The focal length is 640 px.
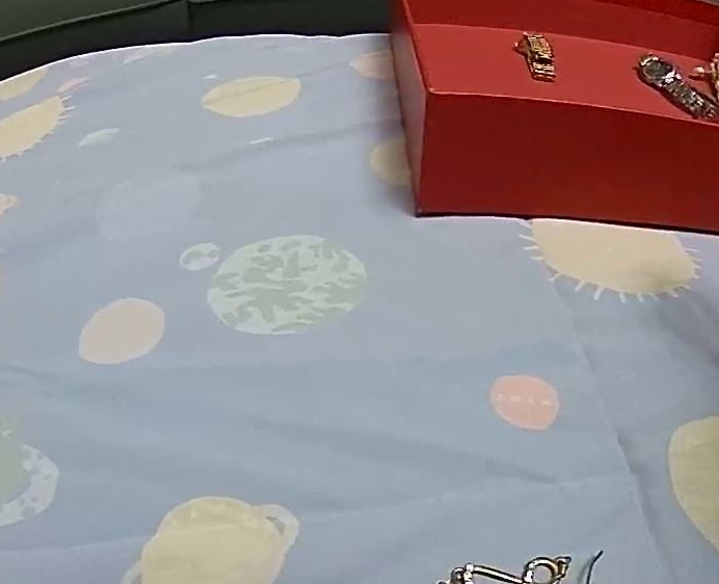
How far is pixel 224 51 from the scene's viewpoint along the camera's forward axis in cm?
37.7

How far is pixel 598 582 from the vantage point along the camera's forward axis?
12.9cm

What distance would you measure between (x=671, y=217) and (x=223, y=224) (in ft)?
0.556

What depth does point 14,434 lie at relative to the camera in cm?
16.7

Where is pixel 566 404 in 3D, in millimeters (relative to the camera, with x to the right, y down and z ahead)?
(57, 30, 170)

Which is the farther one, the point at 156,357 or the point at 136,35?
the point at 136,35

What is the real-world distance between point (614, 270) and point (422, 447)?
10.3 centimetres

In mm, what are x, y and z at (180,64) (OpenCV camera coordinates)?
(-109, -141, 363)

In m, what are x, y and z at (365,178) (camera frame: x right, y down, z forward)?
(0.001, -0.046, 0.256)

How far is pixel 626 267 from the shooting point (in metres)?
0.216

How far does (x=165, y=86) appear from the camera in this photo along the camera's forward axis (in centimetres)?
33.8

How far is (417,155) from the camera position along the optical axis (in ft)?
0.753

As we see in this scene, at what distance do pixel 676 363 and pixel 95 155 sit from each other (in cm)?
26.0

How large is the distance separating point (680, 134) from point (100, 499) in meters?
0.216

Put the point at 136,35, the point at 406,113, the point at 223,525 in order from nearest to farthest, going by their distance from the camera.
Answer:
the point at 223,525
the point at 406,113
the point at 136,35

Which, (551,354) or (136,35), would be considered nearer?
(551,354)

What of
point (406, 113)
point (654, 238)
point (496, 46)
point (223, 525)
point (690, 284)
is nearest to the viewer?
point (223, 525)

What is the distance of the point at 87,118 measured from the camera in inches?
12.47

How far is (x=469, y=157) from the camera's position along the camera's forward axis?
217 millimetres

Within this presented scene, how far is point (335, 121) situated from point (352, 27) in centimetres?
62.2

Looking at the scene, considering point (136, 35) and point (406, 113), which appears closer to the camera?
point (406, 113)

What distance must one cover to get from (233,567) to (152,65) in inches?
12.73

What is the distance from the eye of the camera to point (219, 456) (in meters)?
0.160
